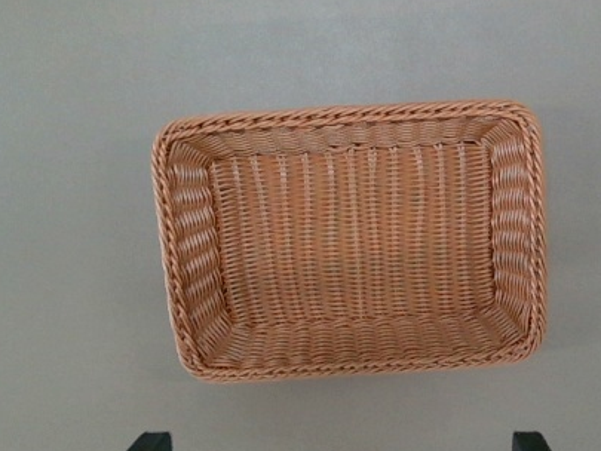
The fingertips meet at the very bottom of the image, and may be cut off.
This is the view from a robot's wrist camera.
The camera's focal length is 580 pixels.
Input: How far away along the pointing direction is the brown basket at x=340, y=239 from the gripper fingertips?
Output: 0.411 metres
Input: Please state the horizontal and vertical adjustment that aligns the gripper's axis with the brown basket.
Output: Left by 0.030 metres, then up by 0.014 metres
